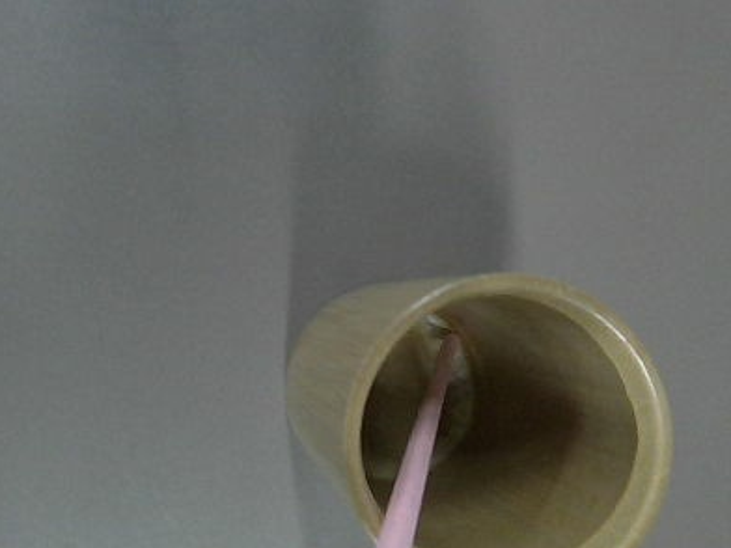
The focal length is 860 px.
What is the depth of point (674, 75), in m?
0.35
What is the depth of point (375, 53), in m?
0.33
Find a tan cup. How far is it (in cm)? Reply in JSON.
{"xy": [554, 444], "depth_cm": 25.2}
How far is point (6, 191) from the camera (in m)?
0.31
